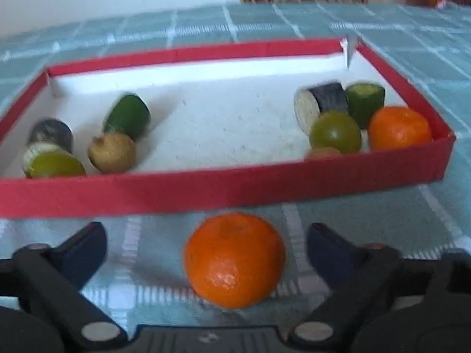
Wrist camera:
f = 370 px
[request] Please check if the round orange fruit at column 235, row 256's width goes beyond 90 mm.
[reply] No
